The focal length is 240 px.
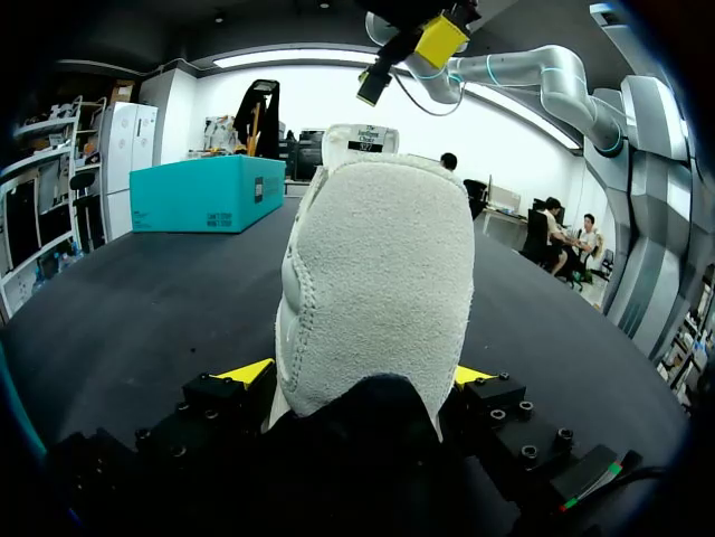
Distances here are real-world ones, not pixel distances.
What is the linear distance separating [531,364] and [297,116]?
331.7 cm

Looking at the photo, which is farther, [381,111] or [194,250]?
[381,111]

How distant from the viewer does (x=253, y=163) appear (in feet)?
1.277

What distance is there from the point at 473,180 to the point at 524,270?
1682 millimetres

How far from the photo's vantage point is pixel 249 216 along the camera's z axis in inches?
16.62

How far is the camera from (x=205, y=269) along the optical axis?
24.6cm

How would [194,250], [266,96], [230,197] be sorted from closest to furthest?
[194,250] → [230,197] → [266,96]

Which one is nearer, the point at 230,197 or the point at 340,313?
the point at 340,313

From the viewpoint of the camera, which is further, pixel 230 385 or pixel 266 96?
pixel 266 96

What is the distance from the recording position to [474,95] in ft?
7.682

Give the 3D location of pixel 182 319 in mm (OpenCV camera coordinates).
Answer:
(-146, 38, 158)

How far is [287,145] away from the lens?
237.0 centimetres

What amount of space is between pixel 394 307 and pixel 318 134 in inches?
112.54

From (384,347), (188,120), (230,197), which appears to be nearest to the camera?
(384,347)

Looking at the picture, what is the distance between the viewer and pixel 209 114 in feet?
7.803

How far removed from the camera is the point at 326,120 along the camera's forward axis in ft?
8.487

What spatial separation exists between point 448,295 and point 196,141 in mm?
3962

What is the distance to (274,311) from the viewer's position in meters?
0.193

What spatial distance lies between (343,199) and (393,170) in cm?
1.8

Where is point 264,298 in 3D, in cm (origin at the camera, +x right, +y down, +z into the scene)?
(-8.6, 2.2, 21.0)

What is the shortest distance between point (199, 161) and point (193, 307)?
0.293 metres

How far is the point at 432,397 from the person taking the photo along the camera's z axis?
64mm

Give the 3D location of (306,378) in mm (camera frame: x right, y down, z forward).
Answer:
(-15, 31, 65)
